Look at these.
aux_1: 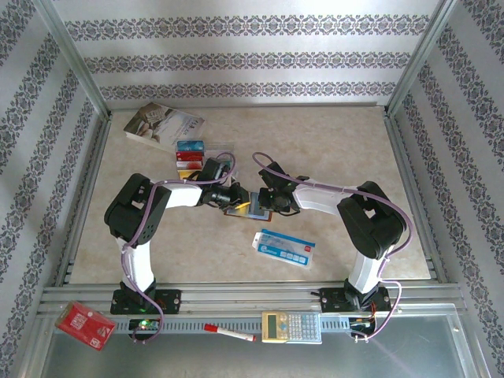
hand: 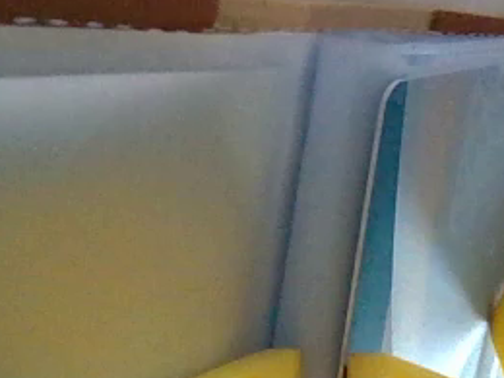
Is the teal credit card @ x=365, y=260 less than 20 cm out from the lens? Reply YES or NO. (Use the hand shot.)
YES

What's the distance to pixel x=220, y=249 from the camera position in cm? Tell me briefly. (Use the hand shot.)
9 cm or so.

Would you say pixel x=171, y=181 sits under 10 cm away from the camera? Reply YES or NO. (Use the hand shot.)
YES

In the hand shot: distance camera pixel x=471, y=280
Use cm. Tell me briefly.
That's 12 cm.

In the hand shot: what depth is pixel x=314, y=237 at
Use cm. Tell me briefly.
Approximately 9 cm.

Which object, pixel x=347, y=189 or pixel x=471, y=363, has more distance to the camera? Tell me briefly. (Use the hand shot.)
Pixel x=471, y=363, I'd say.

